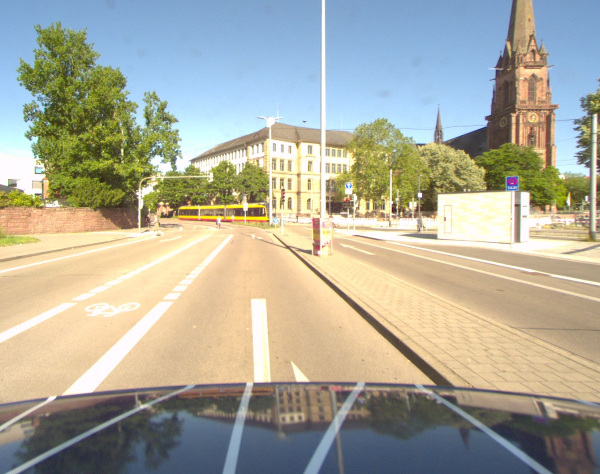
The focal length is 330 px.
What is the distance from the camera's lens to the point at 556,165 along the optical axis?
294 feet

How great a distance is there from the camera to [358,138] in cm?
7010

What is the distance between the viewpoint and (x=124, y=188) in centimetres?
3059

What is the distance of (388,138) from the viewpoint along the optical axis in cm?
7061

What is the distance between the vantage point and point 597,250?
17.9m

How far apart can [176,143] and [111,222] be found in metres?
12.0

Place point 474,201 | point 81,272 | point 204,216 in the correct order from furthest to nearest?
point 204,216
point 474,201
point 81,272

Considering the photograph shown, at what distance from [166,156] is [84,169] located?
8293 mm

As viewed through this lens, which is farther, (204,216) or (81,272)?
(204,216)

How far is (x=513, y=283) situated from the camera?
9102mm

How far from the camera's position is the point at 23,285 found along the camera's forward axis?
755 cm

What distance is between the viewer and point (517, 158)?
85484mm

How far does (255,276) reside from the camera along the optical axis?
8.95 meters

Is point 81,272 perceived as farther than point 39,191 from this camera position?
No

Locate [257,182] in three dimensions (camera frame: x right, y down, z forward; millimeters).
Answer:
(-9106, -11161, 65456)

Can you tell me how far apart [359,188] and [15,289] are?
211 ft

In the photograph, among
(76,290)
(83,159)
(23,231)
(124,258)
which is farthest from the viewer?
(83,159)

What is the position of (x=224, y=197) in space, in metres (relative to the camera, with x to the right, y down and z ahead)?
(-18.74, -9.53, 76.96)

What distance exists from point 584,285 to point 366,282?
571 cm

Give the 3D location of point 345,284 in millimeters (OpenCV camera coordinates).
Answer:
(907, 1008, 7433)

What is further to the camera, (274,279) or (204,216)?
(204,216)

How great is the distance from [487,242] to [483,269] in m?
9.62

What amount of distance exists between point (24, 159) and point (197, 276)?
85.9 metres
